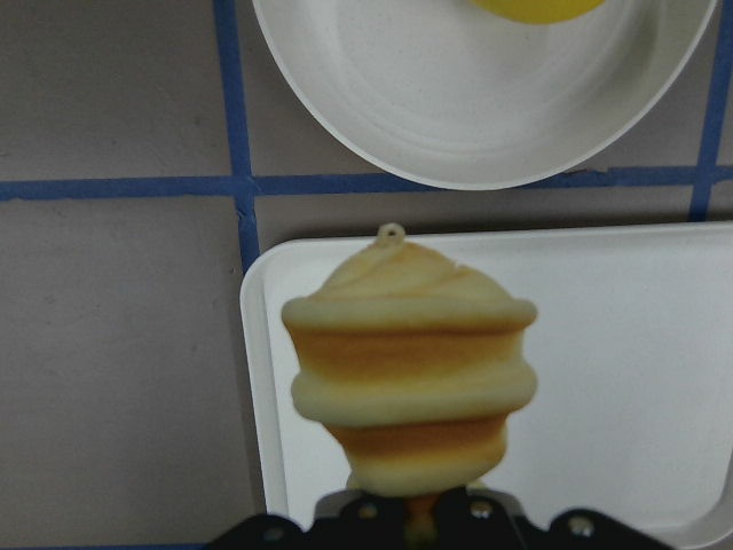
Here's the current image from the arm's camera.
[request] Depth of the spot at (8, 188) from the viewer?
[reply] 26.6cm
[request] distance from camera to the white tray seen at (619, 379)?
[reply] 31.3cm
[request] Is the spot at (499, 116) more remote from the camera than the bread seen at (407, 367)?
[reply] yes
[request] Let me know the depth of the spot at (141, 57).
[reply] 24.7cm
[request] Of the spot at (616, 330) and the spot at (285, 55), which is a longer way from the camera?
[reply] the spot at (616, 330)
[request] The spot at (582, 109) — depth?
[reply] 25.1cm
